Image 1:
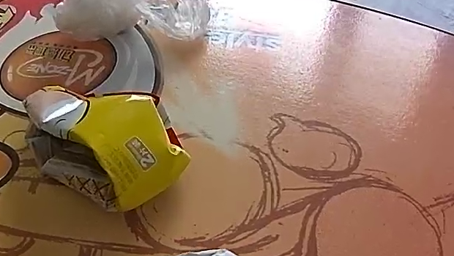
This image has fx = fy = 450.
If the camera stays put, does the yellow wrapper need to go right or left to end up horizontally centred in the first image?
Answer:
right
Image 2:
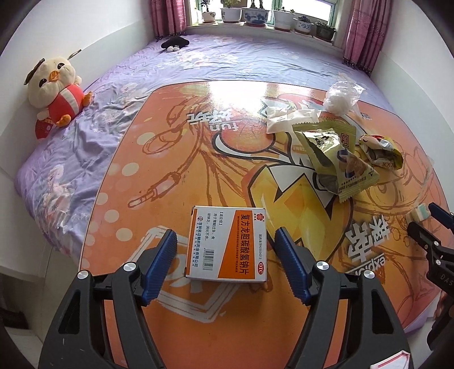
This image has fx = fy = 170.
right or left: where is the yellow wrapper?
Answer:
right
